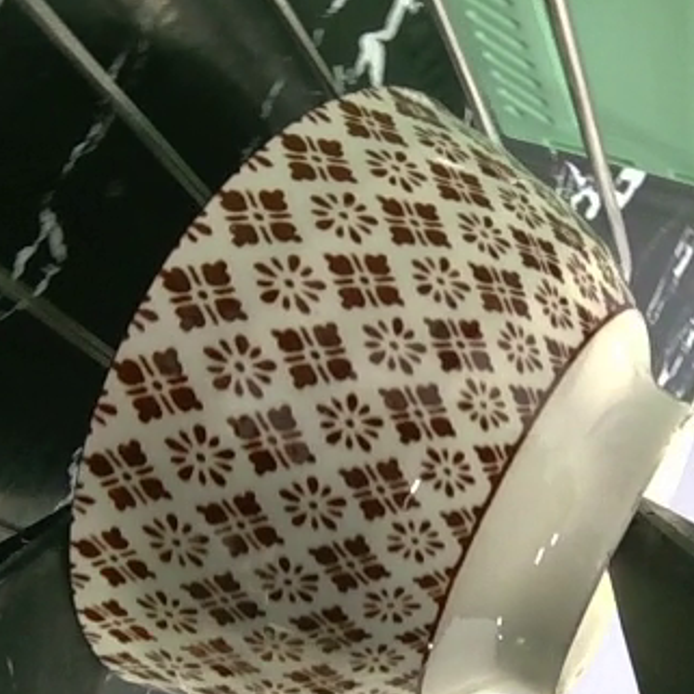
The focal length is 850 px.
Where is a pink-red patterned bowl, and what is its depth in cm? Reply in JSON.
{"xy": [364, 340], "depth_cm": 9.9}
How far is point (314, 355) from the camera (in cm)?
9.8
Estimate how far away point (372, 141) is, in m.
0.112
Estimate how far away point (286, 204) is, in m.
0.102
